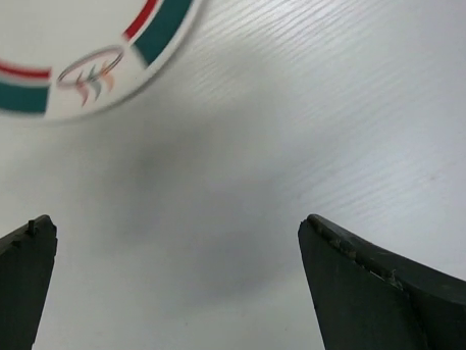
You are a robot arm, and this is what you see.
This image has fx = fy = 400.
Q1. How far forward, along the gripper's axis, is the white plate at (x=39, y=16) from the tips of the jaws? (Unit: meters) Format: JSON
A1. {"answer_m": 0.129}

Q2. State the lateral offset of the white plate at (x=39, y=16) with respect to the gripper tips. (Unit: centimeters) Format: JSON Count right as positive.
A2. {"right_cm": -7.6}

